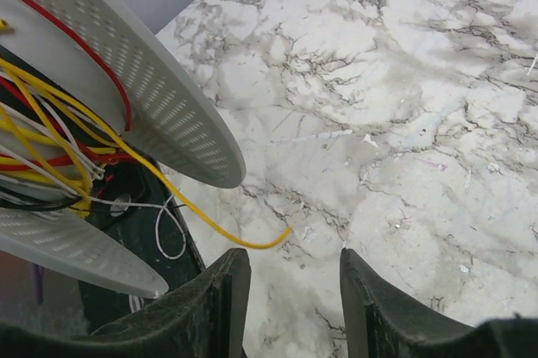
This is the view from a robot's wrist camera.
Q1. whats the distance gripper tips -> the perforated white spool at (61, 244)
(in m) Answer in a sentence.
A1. The perforated white spool at (61, 244) sits 0.088 m from the gripper's fingertips.

